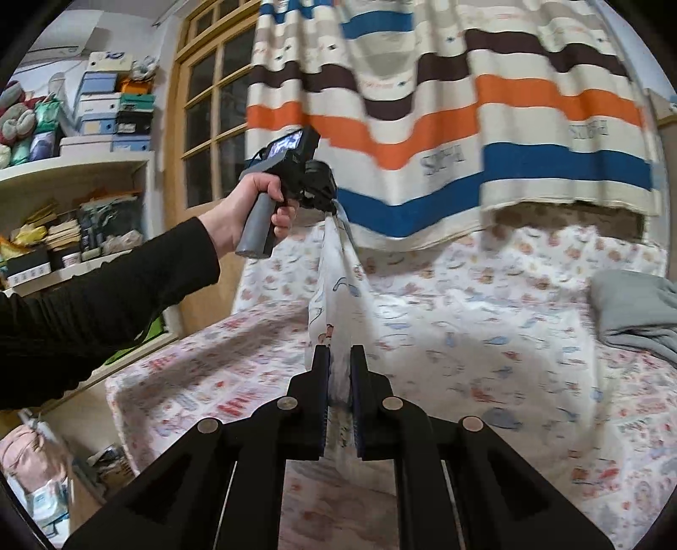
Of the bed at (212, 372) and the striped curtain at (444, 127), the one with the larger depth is the striped curtain.
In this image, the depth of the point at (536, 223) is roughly 40.8 cm.
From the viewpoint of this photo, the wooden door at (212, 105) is 86.1 cm away.
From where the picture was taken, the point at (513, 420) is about 15.7 cm away.
